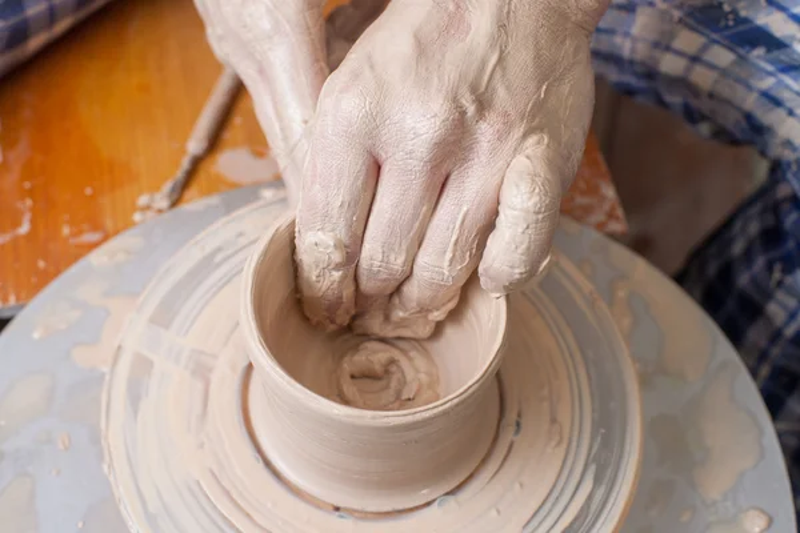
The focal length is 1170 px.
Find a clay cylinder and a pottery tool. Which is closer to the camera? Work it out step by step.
Clay cylinder: at (351, 432), depth ~ 35.9 cm
Pottery tool: at (194, 145), depth ~ 55.9 cm
Compare the depths: 35.9 < 55.9
Closer: clay cylinder
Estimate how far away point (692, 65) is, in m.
0.56
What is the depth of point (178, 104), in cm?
58.3
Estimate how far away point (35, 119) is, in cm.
56.8
